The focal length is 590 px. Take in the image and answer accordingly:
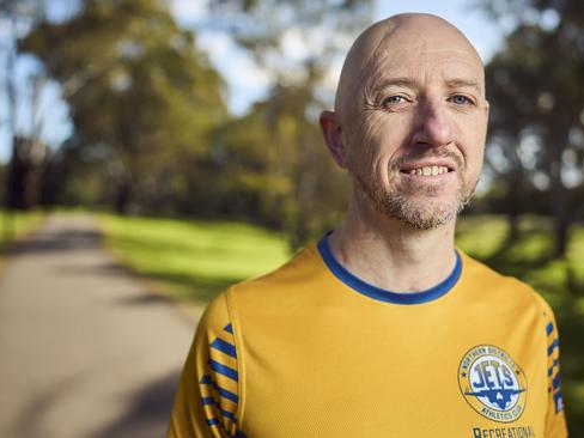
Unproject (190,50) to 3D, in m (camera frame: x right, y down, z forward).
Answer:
(-3.72, -6.22, 22.08)

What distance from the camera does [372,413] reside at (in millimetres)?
1522

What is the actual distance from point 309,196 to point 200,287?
4.37 metres

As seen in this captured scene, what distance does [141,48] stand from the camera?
22.7m

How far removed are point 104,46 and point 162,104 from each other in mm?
5322

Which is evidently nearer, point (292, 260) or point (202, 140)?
point (292, 260)

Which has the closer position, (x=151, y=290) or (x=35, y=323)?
(x=35, y=323)

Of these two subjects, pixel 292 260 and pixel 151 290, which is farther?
pixel 151 290

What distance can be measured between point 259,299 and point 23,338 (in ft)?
26.7

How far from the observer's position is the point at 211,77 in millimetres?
21966

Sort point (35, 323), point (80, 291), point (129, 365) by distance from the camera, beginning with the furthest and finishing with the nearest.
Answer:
1. point (80, 291)
2. point (35, 323)
3. point (129, 365)

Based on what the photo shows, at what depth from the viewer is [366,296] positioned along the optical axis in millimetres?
1634

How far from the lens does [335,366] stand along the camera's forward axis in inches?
61.1

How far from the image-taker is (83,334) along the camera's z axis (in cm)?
899

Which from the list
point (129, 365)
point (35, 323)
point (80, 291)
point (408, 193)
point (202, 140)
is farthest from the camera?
point (202, 140)

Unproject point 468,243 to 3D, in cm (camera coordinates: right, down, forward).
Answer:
(655, 91, 2152)

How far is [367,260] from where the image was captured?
1670mm

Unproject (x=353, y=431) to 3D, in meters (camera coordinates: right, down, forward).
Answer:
(0.16, 0.55, 1.51)

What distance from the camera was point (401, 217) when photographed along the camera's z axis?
154cm

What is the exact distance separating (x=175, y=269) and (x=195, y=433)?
50.4 ft

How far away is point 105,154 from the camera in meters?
46.3

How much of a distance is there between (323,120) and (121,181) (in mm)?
43283

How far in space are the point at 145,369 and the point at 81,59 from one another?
18899 mm
